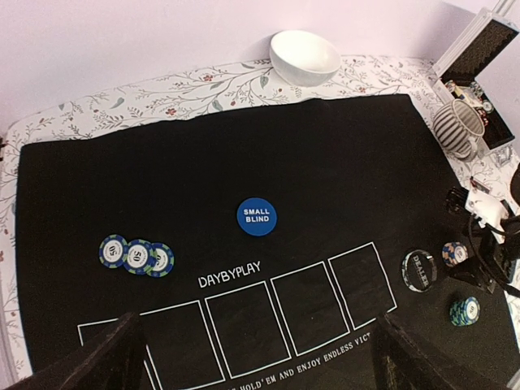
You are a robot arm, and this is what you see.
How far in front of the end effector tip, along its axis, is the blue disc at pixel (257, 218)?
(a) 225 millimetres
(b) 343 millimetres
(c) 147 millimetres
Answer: a
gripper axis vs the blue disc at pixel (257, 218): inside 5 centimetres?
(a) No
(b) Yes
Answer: a
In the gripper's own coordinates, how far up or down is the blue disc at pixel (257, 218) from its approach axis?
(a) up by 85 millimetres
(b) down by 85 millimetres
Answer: b
